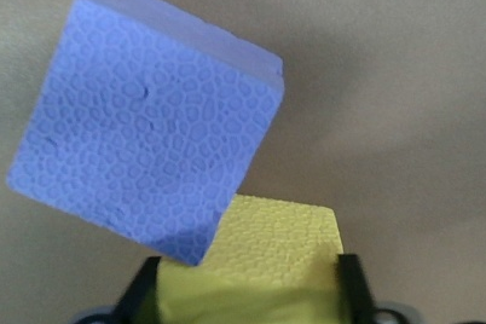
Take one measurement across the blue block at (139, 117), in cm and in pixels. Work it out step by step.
Actual size ≈ 5.8 cm
Endpoints: (46, 78), (250, 164)
Size in pixels = √((250 - 46)² + (164 - 78)²) = 221 px
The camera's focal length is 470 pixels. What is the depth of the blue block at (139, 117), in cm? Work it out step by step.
Distance from the camera = focal length · actual size / size in pixels = 470 · 5.8 / 221 = 12.3 cm
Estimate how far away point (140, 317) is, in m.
0.124
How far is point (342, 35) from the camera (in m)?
0.180
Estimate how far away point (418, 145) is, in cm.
19.0
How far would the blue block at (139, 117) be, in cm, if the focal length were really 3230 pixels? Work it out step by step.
Distance from the camera = focal length · actual size / size in pixels = 3230 · 5.8 / 221 = 84.8 cm
